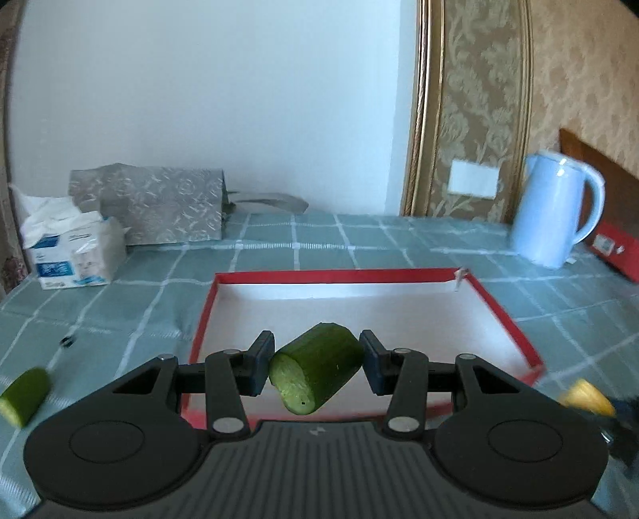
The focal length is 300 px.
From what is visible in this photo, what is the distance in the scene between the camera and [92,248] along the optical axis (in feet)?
1.013

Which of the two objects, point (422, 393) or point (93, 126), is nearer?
point (422, 393)

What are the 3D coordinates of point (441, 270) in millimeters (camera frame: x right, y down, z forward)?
(164, 7, 370)

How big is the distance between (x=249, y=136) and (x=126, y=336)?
58.6cm

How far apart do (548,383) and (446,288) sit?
7.47 inches

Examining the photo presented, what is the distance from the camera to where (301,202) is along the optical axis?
2.009 feet

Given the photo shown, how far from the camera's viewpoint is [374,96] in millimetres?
682

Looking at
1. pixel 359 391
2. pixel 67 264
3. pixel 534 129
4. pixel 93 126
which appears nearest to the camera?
pixel 359 391

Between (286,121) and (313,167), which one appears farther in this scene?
(313,167)

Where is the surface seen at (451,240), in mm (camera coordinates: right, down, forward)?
(274, -53, 566)

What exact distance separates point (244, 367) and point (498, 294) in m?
0.419

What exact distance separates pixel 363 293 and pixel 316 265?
0.100 meters

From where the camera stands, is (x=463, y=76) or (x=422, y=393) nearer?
(x=422, y=393)

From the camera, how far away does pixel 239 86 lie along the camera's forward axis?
62.7 centimetres

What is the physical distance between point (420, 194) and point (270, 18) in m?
0.603

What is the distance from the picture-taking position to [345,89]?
2.188ft

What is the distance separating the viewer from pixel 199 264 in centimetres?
41.2

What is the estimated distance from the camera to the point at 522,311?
0.353 m

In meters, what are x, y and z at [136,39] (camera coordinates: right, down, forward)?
(-0.477, -0.600, 0.505)

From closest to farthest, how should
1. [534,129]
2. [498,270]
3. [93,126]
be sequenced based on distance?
[498,270]
[93,126]
[534,129]

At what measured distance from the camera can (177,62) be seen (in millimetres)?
566

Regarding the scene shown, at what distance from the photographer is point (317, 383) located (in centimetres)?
11.4

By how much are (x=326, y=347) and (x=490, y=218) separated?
859 millimetres
